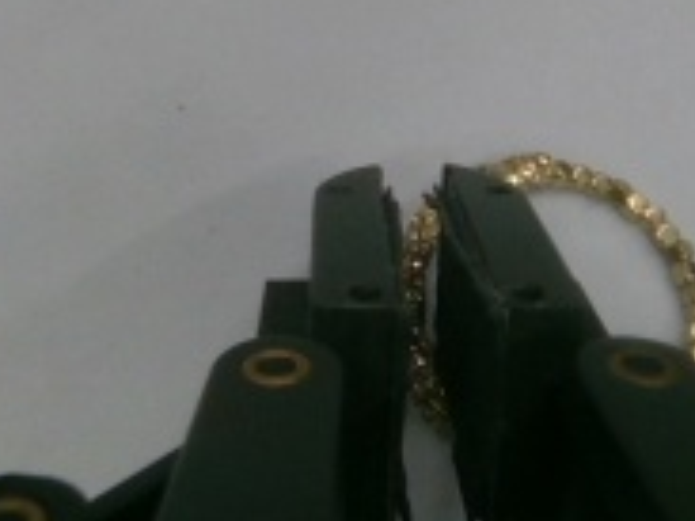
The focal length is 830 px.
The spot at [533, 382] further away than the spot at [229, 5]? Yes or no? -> No.
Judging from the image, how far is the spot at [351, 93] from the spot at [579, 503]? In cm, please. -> About 7.1 cm.
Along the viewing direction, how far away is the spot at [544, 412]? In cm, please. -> About 7.7 cm.
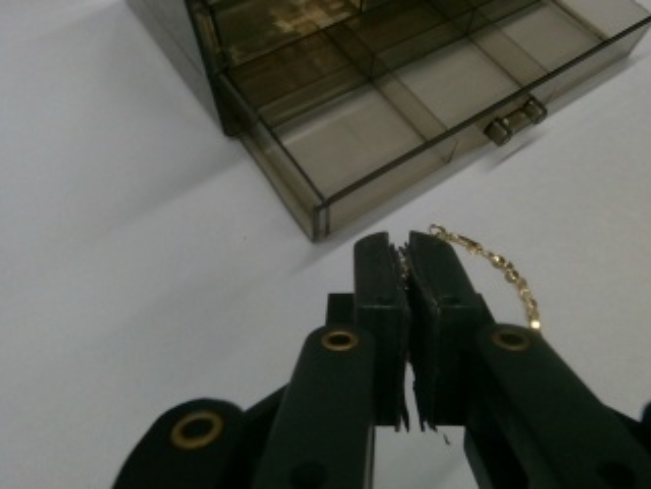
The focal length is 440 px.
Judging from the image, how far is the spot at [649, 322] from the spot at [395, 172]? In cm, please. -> About 12.7 cm.
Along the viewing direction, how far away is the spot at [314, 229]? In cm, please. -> About 18.6 cm.
